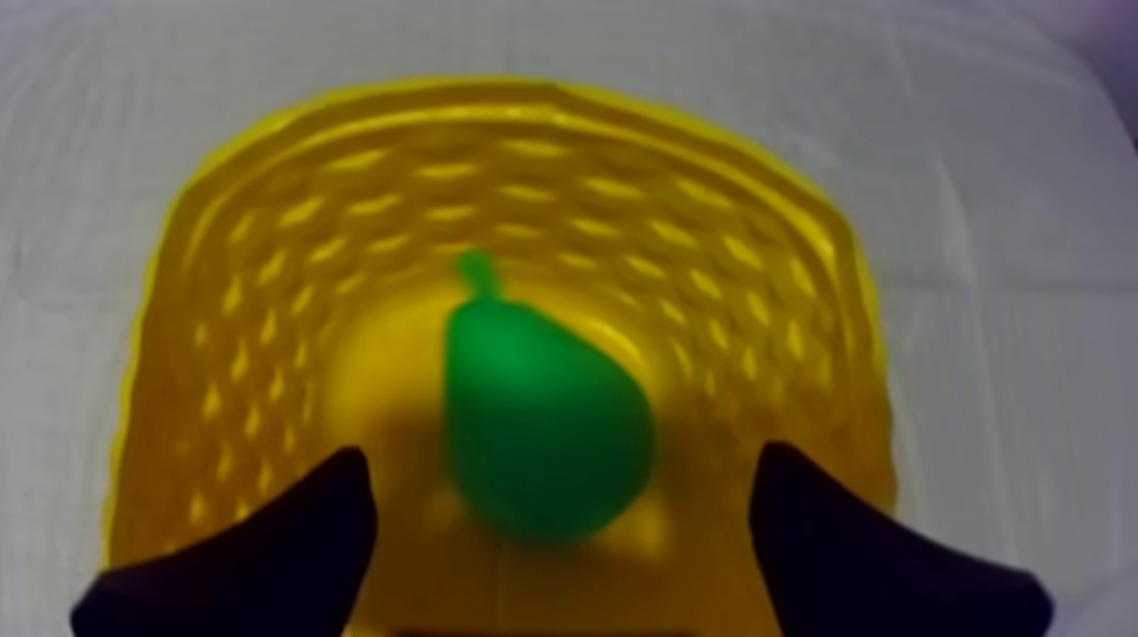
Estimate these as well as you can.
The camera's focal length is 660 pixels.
Query: Does the green pear stretch wider than 0.04 m?
Result: Yes
Query: which one closer to camera, the yellow basket or the green pear?
Result: The yellow basket is nearer the lens.
Query: how far is it the green pear at x=542, y=424 to the yellow basket at x=508, y=105
(Unit: meters)
Result: Looks like 0.11 m.
